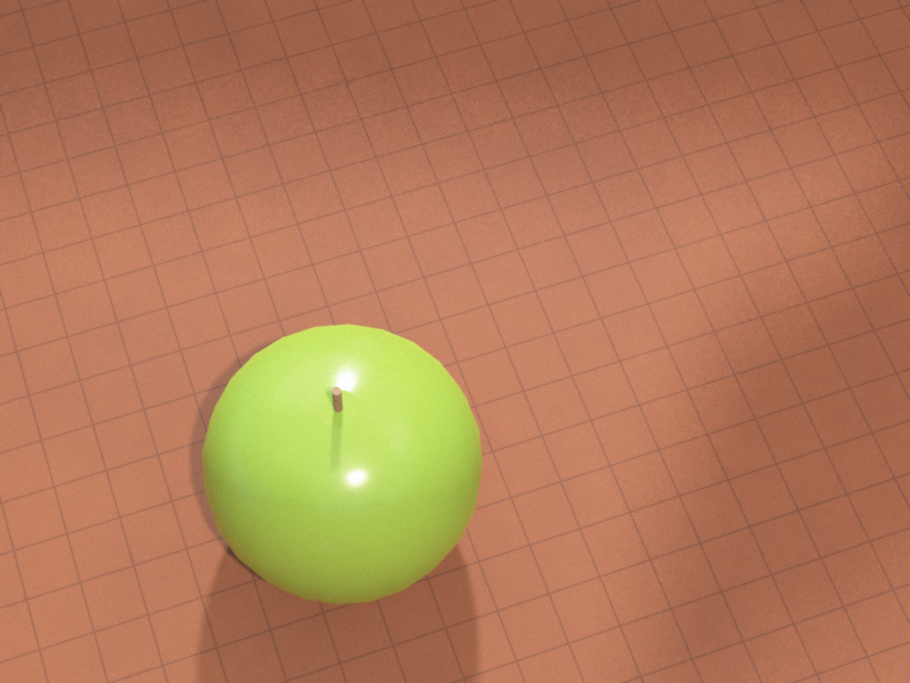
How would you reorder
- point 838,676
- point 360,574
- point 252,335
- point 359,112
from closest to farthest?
point 360,574 → point 838,676 → point 252,335 → point 359,112

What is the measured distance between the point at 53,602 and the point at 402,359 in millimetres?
126

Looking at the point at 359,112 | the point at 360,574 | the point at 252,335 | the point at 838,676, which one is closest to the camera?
the point at 360,574

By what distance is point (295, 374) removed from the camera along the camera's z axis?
0.481 meters

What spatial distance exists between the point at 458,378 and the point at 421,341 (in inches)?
0.67

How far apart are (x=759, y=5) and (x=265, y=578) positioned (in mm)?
269

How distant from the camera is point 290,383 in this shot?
48.0 cm

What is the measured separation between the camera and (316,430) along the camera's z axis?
1.549 feet

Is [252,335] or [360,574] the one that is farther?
[252,335]

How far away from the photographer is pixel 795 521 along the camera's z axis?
0.538 metres

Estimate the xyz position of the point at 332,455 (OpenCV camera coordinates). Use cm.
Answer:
(-3.1, 2.9, 47.0)

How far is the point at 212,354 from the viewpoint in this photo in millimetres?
560

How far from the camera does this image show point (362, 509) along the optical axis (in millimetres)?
470

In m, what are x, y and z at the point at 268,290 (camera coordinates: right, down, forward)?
(-0.058, -0.016, 0.570)

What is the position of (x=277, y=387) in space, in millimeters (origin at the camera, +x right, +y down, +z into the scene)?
(-46, 12, 480)

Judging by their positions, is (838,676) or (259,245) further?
(259,245)

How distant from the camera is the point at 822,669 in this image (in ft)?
1.697

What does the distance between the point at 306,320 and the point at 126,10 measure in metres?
0.134

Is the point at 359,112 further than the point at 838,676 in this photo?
Yes

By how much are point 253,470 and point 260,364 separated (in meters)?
0.032

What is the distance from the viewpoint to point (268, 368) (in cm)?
48.7

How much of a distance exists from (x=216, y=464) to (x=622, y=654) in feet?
0.417

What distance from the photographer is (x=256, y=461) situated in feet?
1.556
